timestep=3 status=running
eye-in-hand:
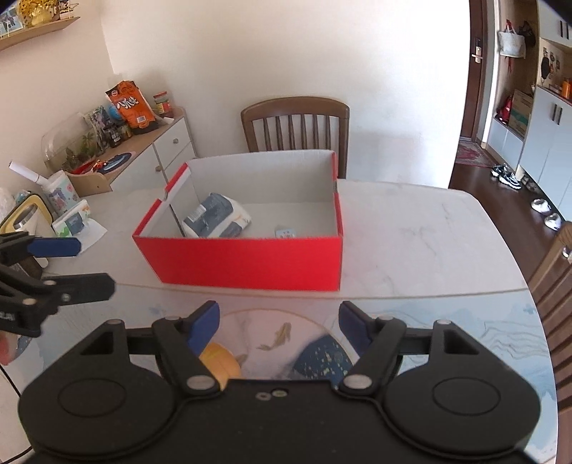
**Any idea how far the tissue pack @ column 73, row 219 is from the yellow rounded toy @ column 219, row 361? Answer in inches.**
Looks like 20.8 inches.

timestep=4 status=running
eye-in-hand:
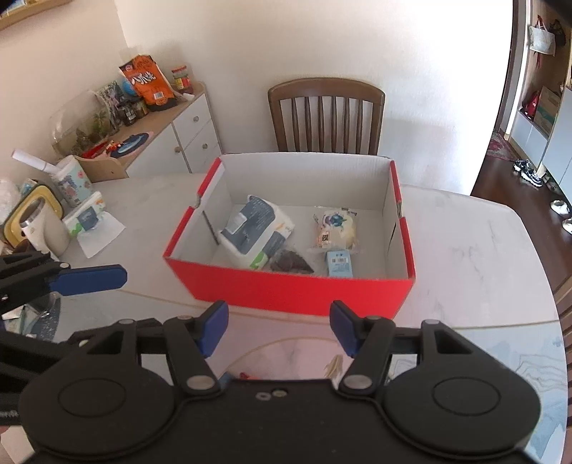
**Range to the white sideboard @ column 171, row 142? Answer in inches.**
Close to 32.4 inches.

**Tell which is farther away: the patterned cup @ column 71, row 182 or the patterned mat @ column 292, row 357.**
That's the patterned cup.

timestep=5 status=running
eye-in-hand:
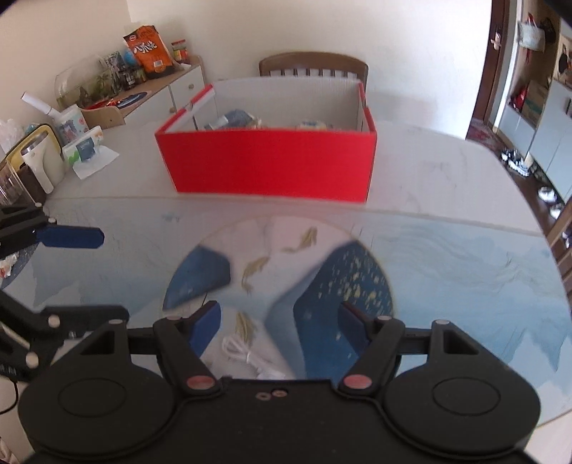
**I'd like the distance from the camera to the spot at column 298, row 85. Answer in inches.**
Around 16.1 inches.

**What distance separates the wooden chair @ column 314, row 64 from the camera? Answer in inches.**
The wooden chair @ column 314, row 64 sits about 36.0 inches away.

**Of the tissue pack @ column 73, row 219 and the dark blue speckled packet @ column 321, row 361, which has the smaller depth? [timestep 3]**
The dark blue speckled packet, it seems.

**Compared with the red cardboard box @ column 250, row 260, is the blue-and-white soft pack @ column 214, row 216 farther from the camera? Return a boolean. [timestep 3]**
true

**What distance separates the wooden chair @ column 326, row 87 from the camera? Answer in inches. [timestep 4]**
Roughly 34.8 inches from the viewpoint.

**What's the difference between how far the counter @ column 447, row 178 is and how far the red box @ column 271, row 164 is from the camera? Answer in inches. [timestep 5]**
Roughly 2.3 inches.

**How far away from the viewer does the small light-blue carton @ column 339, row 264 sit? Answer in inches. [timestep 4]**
That's 13.7 inches.

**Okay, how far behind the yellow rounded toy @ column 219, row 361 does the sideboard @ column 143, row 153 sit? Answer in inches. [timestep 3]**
22.4 inches, approximately.

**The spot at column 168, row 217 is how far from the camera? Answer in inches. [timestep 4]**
19.7 inches.

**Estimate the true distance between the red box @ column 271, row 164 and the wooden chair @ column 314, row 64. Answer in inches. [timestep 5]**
They're about 35.3 inches apart.

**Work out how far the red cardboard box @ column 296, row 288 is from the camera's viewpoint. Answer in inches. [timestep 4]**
Depth: 10.9 inches.

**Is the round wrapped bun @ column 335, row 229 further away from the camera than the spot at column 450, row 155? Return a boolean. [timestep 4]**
false

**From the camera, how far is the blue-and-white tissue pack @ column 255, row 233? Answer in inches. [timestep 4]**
The depth is 15.1 inches.

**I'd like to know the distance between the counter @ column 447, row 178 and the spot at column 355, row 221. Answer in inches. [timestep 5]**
Roughly 8.2 inches.

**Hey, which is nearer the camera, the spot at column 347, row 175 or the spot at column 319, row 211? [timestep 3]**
Looks like the spot at column 319, row 211.

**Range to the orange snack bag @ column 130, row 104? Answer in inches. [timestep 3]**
I'd say 33.4 inches.

